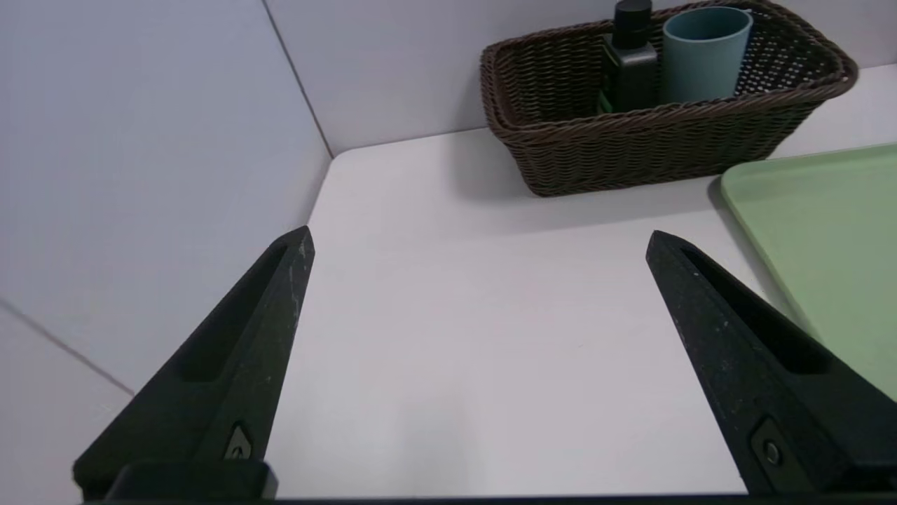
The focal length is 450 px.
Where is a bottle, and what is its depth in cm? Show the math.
Position in the image: (627, 93)
Edges: (602, 56), (657, 57)
Size in pixels = √((657 - 602)² + (57 - 56)²) = 55 px
True size ≈ 5.0 cm
Distance from the camera = focal length × true size / size in pixels = 450 × 5.0 / 55 = 40.9 cm
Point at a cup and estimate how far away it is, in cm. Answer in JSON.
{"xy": [702, 50], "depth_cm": 40.0}
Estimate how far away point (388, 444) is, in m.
0.320
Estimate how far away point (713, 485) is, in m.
0.261
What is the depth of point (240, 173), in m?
0.429
